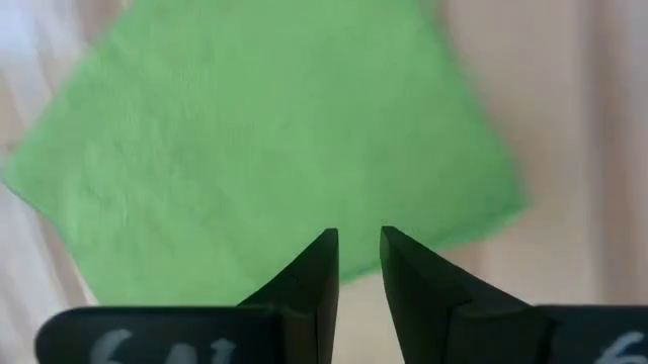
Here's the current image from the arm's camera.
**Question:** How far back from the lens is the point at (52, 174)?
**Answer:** approx. 24.7 cm

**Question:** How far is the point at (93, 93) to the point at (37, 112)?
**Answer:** approx. 6.4 cm

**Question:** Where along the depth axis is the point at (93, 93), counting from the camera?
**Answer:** approx. 21.3 cm

